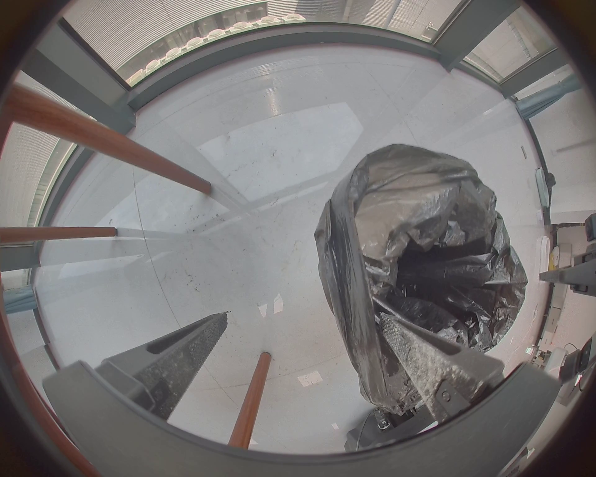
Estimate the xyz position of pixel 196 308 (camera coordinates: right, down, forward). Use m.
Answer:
(-0.244, 0.167, 0.335)

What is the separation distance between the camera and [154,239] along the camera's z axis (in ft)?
1.087

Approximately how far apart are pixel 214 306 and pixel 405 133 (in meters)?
0.712

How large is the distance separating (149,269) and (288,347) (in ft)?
1.344

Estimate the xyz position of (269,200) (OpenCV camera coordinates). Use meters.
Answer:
(-0.060, -0.085, 0.349)

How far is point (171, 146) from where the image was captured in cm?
33.7

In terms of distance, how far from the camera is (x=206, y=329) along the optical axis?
2.86 inches

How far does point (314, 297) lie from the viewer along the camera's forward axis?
13.74 inches

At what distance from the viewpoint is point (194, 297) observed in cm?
33.6

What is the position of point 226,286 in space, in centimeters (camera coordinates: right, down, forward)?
(-15.9, 10.7, 34.1)

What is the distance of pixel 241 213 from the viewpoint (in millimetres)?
345

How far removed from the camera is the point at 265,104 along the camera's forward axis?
0.353m

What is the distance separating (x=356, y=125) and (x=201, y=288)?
1.882 feet

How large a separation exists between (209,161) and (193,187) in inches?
4.32

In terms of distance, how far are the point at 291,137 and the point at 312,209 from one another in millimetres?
190

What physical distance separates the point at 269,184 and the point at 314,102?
0.902ft

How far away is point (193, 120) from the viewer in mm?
342

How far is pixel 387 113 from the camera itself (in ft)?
1.234
